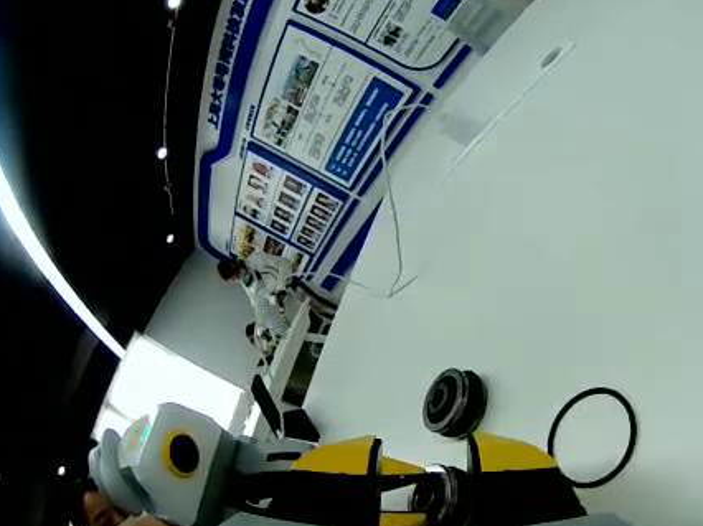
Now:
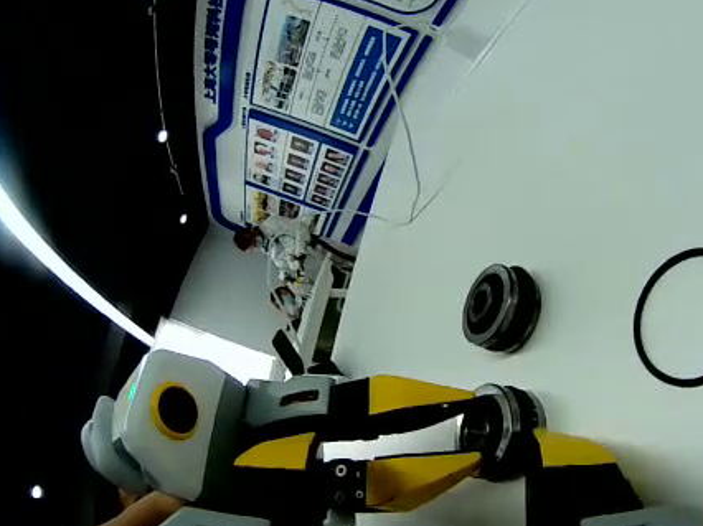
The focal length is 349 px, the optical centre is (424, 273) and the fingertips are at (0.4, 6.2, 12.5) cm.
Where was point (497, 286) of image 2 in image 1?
[452, 386]
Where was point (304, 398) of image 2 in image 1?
[288, 457]
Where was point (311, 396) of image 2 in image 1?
[293, 456]
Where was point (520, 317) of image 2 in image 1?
[468, 414]
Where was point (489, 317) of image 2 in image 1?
[444, 410]
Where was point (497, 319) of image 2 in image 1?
[450, 413]
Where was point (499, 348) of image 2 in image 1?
[449, 435]
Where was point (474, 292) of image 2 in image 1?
[434, 389]
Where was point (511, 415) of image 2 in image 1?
[451, 489]
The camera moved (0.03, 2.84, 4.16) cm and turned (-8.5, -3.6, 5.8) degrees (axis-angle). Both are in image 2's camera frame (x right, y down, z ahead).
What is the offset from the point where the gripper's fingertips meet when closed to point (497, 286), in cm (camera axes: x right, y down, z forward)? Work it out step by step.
Same point in image 1: (452, 386)
Lens distortion: too large to triangulate
Depth ≈ 16.2 cm
Right of the camera = (x - centre x) * depth / focal length = (497 - 424) * 16.2 / 349 = 3.4 cm
Down from the camera = (y - centre y) * depth / focal length = (286 - 273) * 16.2 / 349 = 0.6 cm
From the fingertips = (right, down, depth) - fingertips = (3.4, 0.6, 16.2) - (0.4, 6.2, 12.5) = (3.0, -5.6, 3.7) cm
Would the fingertips close on that exact spot? no
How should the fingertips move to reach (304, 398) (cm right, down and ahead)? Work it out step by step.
Same point in image 1: (288, 457)
Lens distortion: too large to triangulate
Depth ≈ 16.5 cm
Right of the camera ≈ -6.2 cm
Down from the camera ≈ 6.5 cm
From the fingertips = (right, down, depth) - fingertips = (-6.2, 6.5, 16.5) - (0.4, 6.2, 12.5) = (-6.6, 0.3, 4.0) cm
Would the fingertips close on that exact spot? no
